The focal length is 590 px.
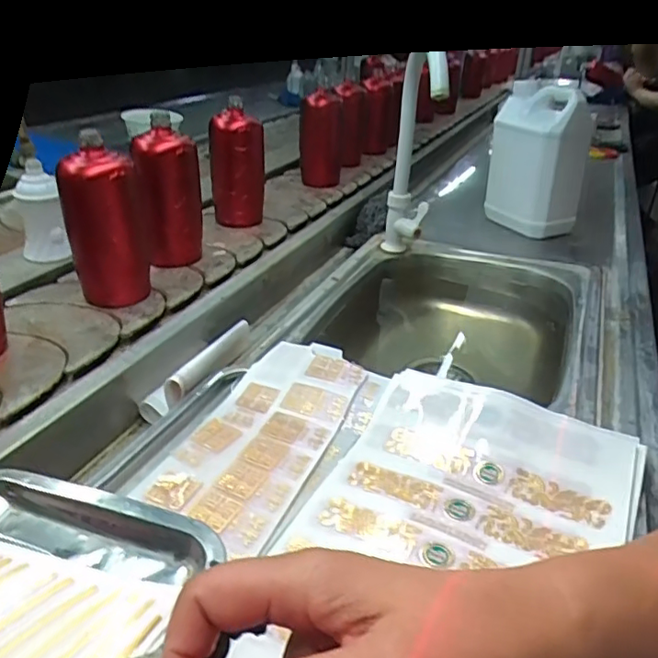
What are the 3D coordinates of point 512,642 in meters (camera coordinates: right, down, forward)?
(0.056, 0.096, 0.180)

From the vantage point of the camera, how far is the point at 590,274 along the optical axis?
85.0 cm

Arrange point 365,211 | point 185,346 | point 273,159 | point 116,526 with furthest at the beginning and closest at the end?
point 273,159
point 365,211
point 185,346
point 116,526

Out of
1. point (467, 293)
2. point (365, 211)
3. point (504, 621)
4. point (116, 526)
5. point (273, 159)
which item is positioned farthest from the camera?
point (273, 159)

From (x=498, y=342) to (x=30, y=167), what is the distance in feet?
2.18

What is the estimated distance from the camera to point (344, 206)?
1.05 meters

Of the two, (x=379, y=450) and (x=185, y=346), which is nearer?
(x=379, y=450)

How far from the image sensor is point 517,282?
0.89 metres

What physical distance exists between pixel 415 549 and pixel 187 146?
1.859ft

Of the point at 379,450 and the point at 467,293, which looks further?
the point at 467,293

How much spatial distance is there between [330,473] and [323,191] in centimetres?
77.3

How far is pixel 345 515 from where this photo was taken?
0.42 m

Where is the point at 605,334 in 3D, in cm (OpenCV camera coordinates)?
(32.2, 0.7, 68.5)

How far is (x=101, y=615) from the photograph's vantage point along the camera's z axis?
0.30 metres

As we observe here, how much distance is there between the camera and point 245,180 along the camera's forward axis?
0.91 m

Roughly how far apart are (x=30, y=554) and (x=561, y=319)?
753 mm

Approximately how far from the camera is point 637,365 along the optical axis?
2.040 ft

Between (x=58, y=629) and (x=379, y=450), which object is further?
(x=379, y=450)

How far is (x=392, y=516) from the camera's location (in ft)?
1.39

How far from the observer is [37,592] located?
1.041 feet

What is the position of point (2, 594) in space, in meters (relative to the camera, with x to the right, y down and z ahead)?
(-0.175, 0.142, 0.315)

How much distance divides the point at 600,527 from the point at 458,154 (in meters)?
1.85

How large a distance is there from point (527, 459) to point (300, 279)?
0.50 meters
